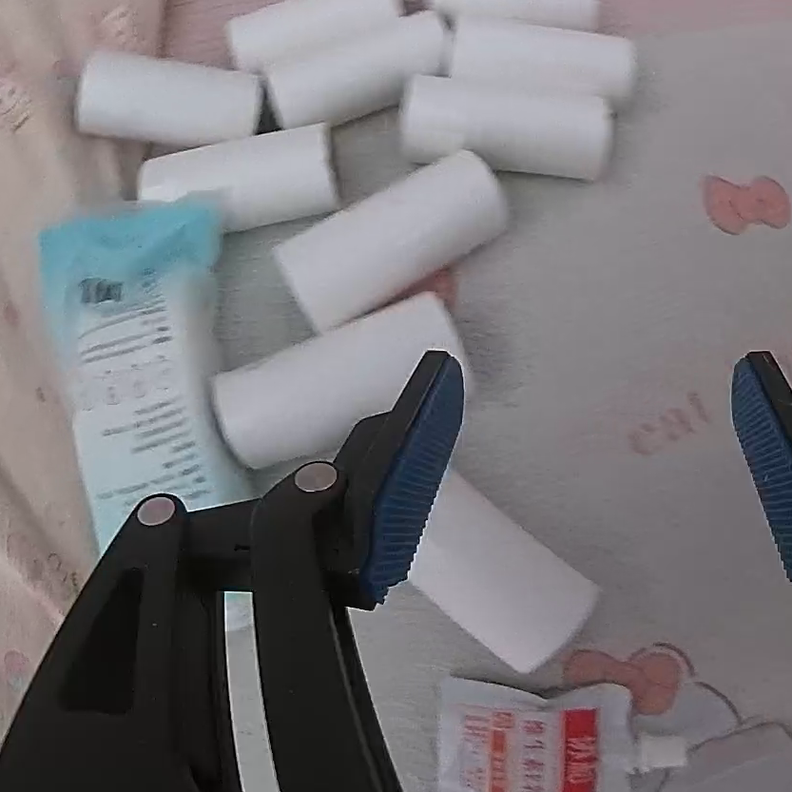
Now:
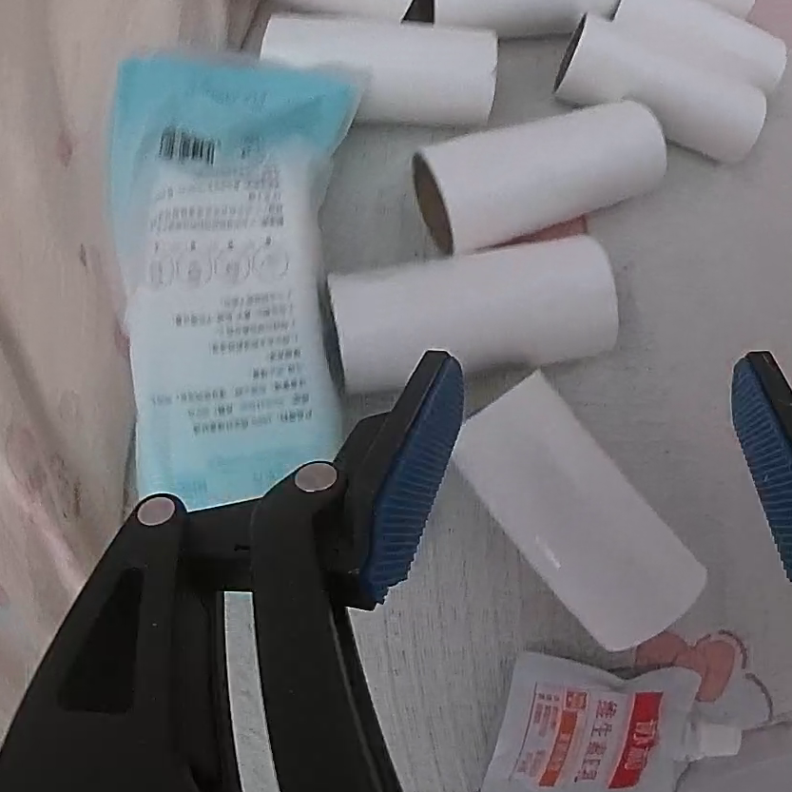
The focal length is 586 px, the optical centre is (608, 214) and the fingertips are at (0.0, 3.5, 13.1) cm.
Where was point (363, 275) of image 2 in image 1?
[241, 369]
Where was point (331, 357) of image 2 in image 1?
[223, 442]
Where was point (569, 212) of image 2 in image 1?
[420, 271]
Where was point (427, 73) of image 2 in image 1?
[270, 178]
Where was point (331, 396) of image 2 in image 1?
[227, 472]
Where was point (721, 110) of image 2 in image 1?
[560, 132]
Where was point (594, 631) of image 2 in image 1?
[502, 656]
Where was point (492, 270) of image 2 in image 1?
[343, 343]
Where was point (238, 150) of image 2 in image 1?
[138, 284]
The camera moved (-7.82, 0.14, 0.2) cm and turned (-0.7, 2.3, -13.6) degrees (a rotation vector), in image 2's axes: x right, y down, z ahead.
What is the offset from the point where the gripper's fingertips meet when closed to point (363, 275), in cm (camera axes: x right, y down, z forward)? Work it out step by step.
Match in image 1: (241, 369)
Lens distortion: too large to triangulate
Depth by eye ≈ 17.9 cm
Right of the camera ≈ -8.0 cm
Down from the camera ≈ 2.0 cm
From the fingertips = (right, down, depth) − fingertips = (-8.0, 2.0, 17.9) − (0.0, 3.5, 13.1) = (-8.0, -1.5, 4.8) cm
Between the fingers? no
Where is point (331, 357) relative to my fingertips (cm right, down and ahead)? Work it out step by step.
Match in image 1: (223, 442)
Lens distortion: too large to triangulate
Depth by eye ≈ 16.1 cm
Right of the camera ≈ -8.5 cm
Down from the camera ≈ 4.4 cm
From the fingertips = (right, down, depth) − fingertips = (-8.5, 4.4, 16.1) − (0.0, 3.5, 13.1) = (-8.5, 0.9, 3.0) cm
Between the fingers? no
